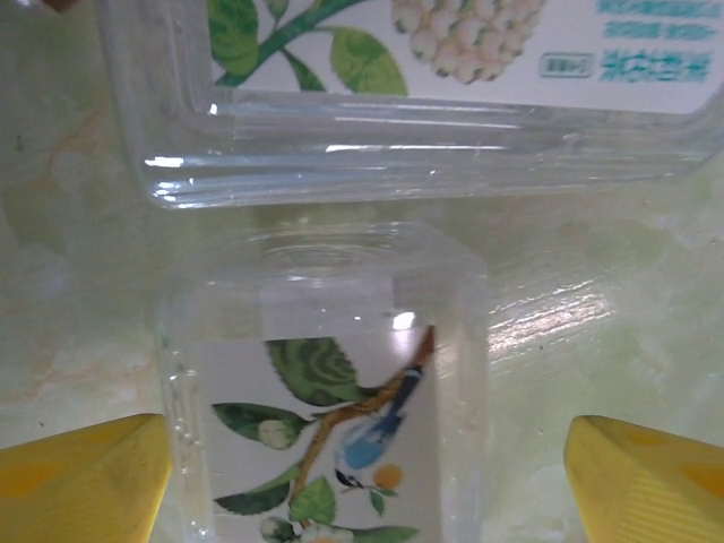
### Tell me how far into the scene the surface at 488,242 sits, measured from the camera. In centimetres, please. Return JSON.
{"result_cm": 12.9}

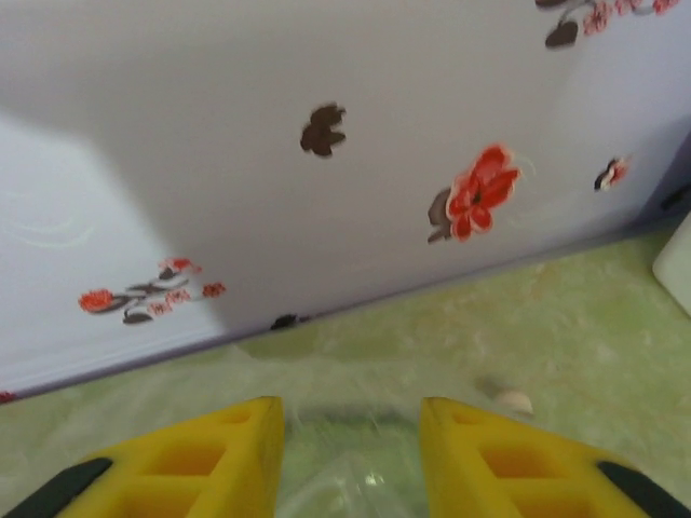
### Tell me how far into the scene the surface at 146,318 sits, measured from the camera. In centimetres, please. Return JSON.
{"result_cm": 38.6}

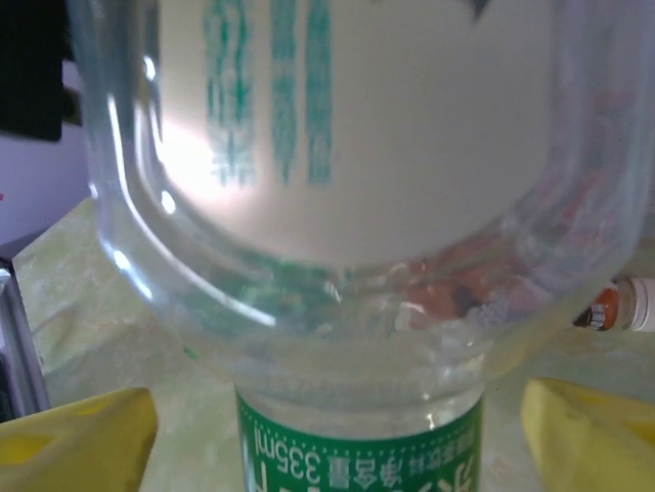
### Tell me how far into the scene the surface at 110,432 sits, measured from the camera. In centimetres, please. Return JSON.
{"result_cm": 7.8}

